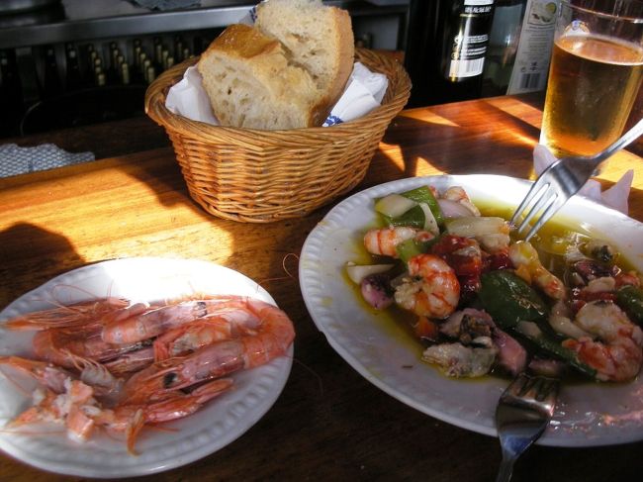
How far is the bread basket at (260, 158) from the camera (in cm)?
52.5
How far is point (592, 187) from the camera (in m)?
0.500
